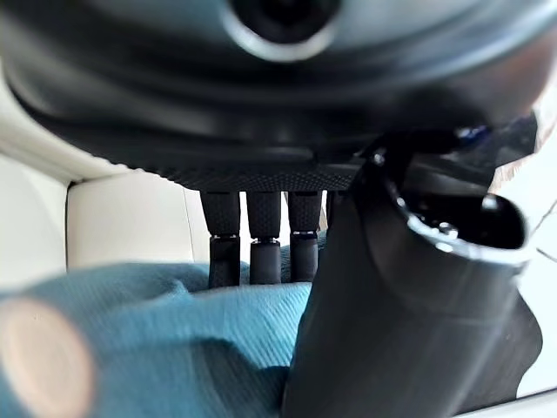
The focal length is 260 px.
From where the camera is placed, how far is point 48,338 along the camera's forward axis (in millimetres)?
99

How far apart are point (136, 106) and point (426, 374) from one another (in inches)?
3.48

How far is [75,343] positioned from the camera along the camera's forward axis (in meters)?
0.10

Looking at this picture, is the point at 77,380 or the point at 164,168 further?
the point at 77,380

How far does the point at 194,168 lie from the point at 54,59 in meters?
0.03

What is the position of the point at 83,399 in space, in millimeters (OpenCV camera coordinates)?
(-75, 65, 94)

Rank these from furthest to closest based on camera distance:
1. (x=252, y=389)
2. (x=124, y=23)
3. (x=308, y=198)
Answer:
(x=308, y=198) > (x=252, y=389) > (x=124, y=23)

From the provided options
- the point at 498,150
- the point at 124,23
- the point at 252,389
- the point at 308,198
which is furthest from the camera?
the point at 308,198

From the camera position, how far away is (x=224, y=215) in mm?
132

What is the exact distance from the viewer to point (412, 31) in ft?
0.14

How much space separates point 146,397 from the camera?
0.09 m

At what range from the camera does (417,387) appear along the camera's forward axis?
0.217 feet

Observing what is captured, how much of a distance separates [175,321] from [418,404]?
84 mm

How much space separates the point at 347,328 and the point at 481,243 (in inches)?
1.51

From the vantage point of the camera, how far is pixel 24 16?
0.129 ft

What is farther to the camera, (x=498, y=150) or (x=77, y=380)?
(x=77, y=380)

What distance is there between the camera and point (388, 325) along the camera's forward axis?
0.06 m

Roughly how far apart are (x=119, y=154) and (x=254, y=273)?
89 millimetres

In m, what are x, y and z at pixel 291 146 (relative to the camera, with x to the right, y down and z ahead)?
(0.000, -0.017, 0.061)

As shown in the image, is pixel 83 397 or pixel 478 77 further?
pixel 83 397

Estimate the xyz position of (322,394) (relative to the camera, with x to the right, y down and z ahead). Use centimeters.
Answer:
(0.9, 5.1, 7.6)

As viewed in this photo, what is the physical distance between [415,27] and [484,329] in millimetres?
64

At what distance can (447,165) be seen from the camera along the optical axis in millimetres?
62
